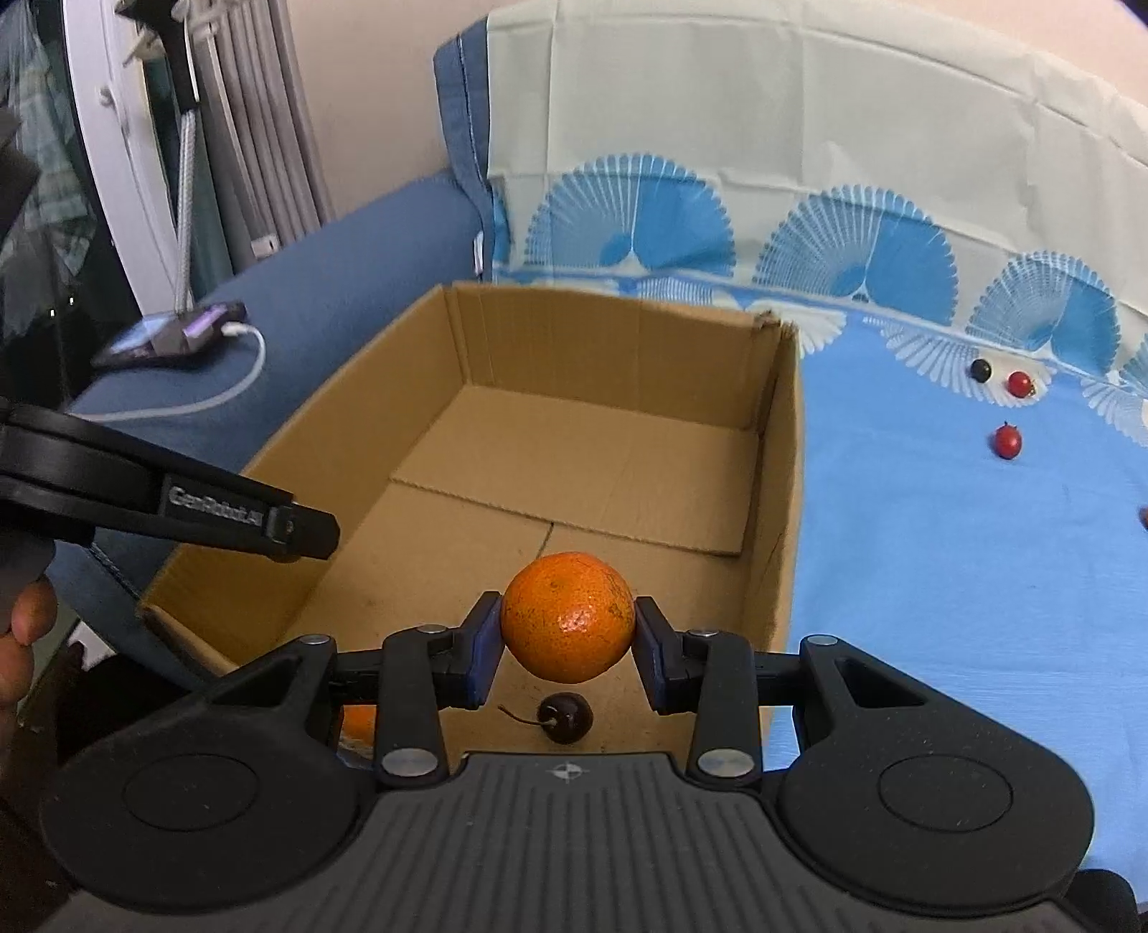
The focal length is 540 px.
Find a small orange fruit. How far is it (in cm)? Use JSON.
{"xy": [567, 607], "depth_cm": 12.3}
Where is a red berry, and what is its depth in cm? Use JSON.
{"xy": [1006, 442], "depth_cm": 38.8}
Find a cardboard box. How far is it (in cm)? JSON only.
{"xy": [500, 429], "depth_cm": 43.6}
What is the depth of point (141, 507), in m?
0.09
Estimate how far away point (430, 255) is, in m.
0.56
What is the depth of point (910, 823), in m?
0.04
